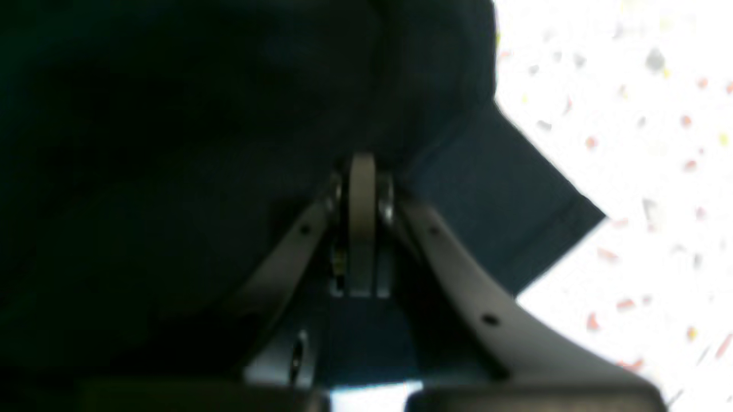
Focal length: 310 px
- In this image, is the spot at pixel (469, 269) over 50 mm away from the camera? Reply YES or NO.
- YES
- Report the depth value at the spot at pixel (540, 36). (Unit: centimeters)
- It's 15.4 cm away.
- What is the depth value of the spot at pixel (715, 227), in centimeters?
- Depth: 16.6 cm.
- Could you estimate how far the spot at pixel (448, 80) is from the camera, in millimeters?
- Maybe 140 mm.
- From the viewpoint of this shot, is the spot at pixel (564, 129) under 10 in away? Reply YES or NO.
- YES
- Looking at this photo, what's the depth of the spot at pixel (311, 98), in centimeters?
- About 14.1 cm from the camera.
